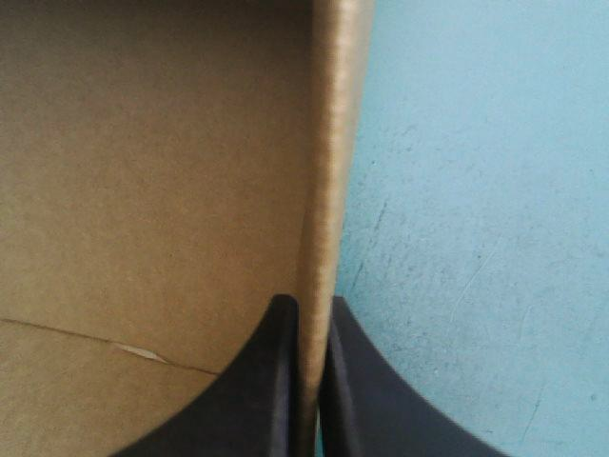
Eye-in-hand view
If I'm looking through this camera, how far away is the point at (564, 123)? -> approximately 15.6 inches
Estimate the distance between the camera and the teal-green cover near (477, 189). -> approximately 15.0 inches
